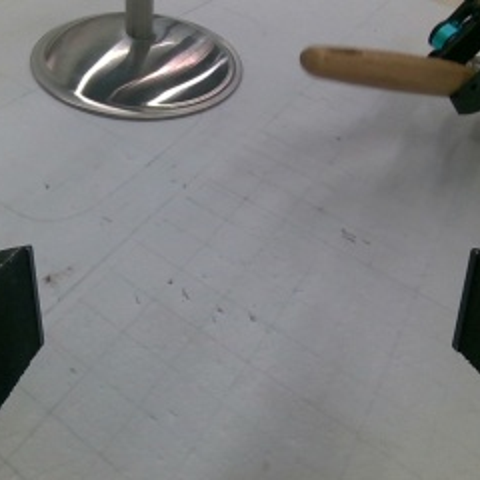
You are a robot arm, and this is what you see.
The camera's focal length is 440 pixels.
**Question:** Before the grasp: does the handle seen at (379, 69) fit within a 3 cm grip aperture? Format: JSON
**Answer:** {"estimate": true}

**Question:** How far away does the handle seen at (379, 69) sit from the point where this was shot? (in cm) Format: JSON
**Answer:** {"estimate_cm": 22.3}

